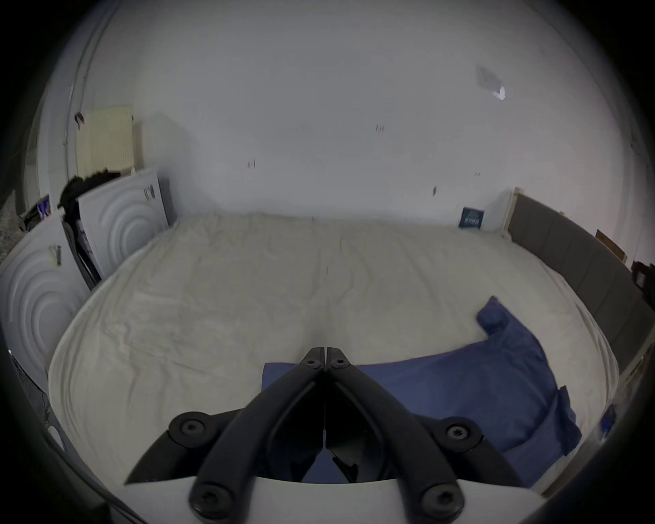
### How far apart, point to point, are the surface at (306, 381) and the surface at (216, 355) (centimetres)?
30.3cm

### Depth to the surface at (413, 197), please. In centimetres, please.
93.3cm

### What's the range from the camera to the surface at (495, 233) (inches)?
36.0in

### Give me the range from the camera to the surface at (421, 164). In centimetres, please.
83.7cm

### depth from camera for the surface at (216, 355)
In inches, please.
11.2in

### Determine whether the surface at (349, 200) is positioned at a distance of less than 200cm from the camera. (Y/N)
Y

